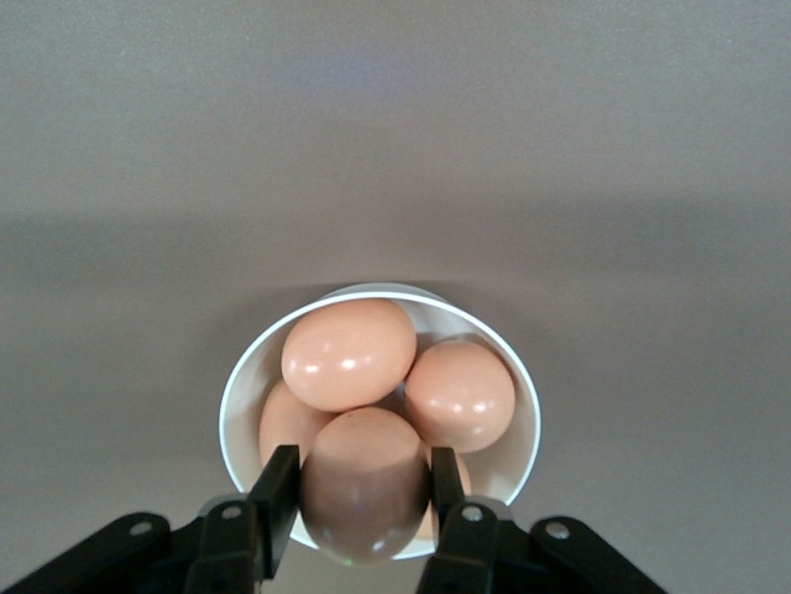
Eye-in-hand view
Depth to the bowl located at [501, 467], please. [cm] The camera is 19.0cm from the bowl located at [501, 467].
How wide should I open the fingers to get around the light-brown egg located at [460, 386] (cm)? Somewhere near 4.0cm.
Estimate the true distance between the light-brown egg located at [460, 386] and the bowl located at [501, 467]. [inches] Around 1.7in.
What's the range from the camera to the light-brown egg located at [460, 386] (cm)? The light-brown egg located at [460, 386] sits about 17.3cm away.
